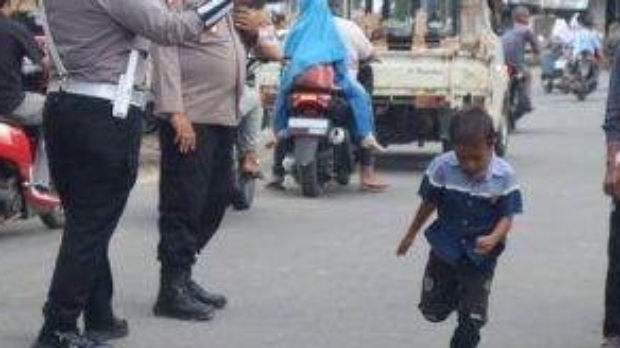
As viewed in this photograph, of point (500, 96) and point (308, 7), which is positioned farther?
point (500, 96)

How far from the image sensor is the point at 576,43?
38.3m

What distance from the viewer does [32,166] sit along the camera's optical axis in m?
12.4

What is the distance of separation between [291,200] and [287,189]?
3.00 feet

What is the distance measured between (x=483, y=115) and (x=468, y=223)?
451 mm

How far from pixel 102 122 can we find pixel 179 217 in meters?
1.11

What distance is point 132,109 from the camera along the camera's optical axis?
8289 millimetres

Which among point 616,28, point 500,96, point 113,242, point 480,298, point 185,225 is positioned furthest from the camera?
point 616,28

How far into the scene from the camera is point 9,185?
12.4 meters

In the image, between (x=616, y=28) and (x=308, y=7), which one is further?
(x=616, y=28)

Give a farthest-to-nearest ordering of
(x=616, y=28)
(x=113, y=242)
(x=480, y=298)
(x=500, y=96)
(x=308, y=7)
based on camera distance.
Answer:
(x=616, y=28), (x=500, y=96), (x=308, y=7), (x=113, y=242), (x=480, y=298)

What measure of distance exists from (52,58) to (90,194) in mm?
637

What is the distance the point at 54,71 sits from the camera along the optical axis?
27.8 ft

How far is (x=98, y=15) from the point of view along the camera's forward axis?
820cm

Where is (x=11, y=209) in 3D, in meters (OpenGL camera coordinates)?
(-1.94, -0.23, -12.36)

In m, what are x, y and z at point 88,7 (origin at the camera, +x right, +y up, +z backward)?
(-0.96, 0.72, -8.20)

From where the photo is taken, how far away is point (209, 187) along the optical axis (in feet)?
31.3

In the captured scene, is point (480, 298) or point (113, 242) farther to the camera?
point (113, 242)

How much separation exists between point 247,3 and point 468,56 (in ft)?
33.2

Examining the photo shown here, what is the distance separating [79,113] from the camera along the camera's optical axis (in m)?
8.18

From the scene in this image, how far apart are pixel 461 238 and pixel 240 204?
6795 mm

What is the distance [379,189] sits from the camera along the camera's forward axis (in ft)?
54.9

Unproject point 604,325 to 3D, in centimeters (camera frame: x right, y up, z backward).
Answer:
(135, -70, -888)
